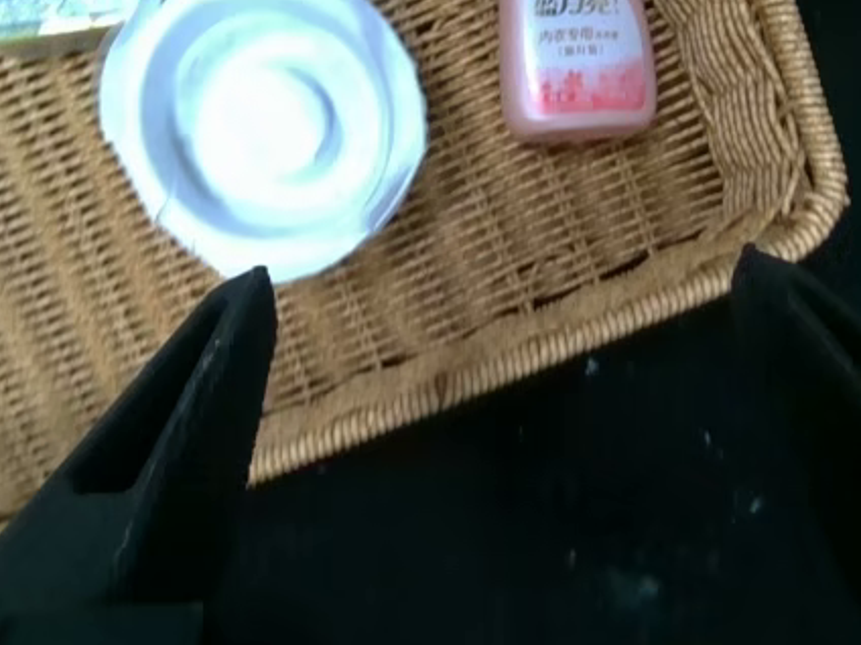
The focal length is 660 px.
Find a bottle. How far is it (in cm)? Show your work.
Pixel: (577, 78)
Opposite edges: (500, 40), (648, 40)
Size in pixels = 648 - 500 = 148 px
True size ≈ 5.1 cm
Depth = focal length · true size / size in pixels = 660 · 5.1 / 148 = 22.7 cm
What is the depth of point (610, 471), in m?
0.27
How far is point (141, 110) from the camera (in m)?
0.20
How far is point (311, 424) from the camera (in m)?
0.22
